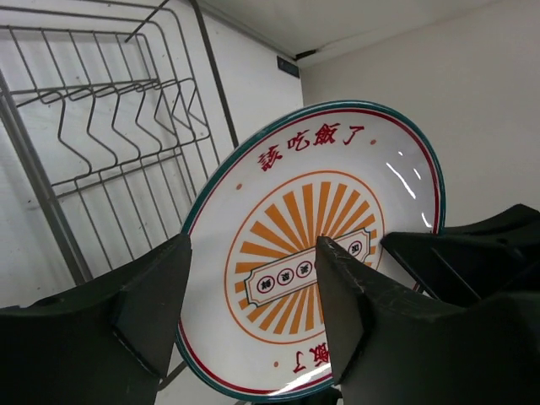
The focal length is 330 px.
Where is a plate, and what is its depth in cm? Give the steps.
Position in the image: (346, 170)
Endpoints: (195, 372), (405, 118)
Apparent size = √((405 - 195)² + (372 - 118)²) = 330 px
Actual size ≈ 19.1 cm
Distance = focal length · actual size / apparent size = 330 · 19.1 / 330 = 19.1 cm
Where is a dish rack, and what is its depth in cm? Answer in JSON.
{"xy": [105, 120], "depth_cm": 42.3}
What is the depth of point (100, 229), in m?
0.41
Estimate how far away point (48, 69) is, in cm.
37.0
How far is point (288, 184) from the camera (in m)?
0.18
